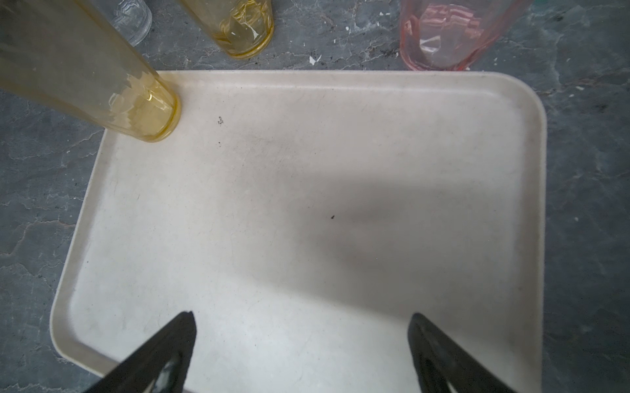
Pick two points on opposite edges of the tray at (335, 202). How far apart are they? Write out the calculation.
Actual size ≈ 38.9 cm
Edges: (75, 230), (543, 233)
Size in the image = sqrt((543 - 75)^2 + (233 - 230)^2) = 468 px
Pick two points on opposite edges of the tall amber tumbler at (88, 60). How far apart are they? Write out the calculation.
Actual size ≈ 6.9 cm
Edges: (69, 113), (104, 19)
Size in the image = sqrt((104 - 69)^2 + (113 - 19)^2) = 100 px
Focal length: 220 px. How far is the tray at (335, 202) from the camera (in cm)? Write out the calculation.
Depth = focal length * actual size / size in the image = 220 * 38.9 / 468 = 18.3 cm
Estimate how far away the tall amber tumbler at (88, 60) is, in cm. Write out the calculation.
Depth = focal length * actual size / size in the image = 220 * 6.9 / 100 = 15.2 cm
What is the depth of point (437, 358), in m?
0.073
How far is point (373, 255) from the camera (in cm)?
16.5
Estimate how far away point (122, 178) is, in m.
0.233
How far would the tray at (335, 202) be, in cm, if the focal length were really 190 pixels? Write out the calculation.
Depth = focal length * actual size / size in the image = 190 * 38.9 / 468 = 15.8 cm
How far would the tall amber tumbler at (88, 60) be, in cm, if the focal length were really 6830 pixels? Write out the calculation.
Depth = focal length * actual size / size in the image = 6830 * 6.9 / 100 = 471.3 cm
